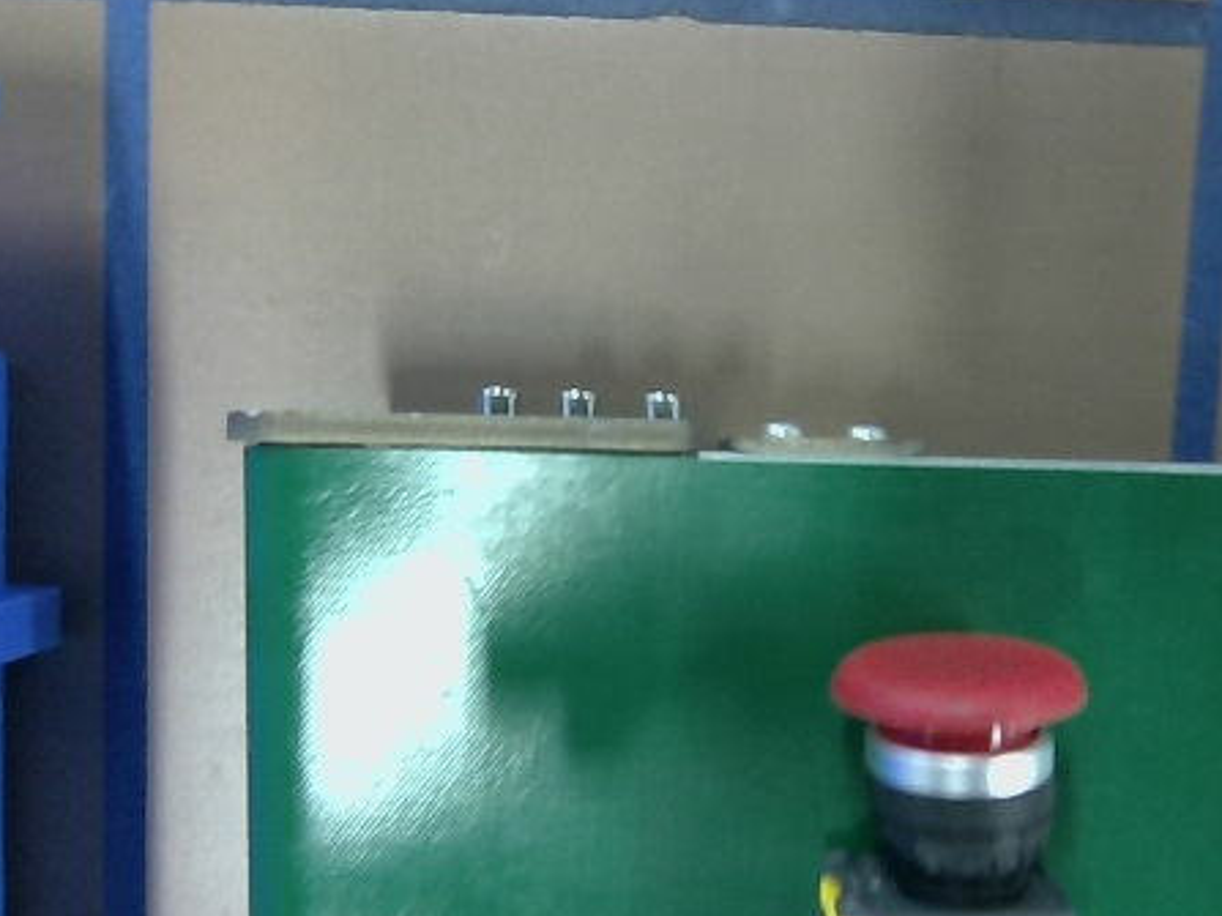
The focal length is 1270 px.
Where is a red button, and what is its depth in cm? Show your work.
Location: (941, 690)
Opposite edges: (832, 691), (1086, 691)
Span in pixels = 1086 - 832 = 254 px
Physical span ≈ 4.4 cm
Depth = focal length * physical span / span in pixels = 1270 * 4.4 / 254 = 22.0 cm
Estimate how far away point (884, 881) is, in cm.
22.3
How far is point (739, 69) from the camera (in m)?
0.278
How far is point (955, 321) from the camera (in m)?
0.284
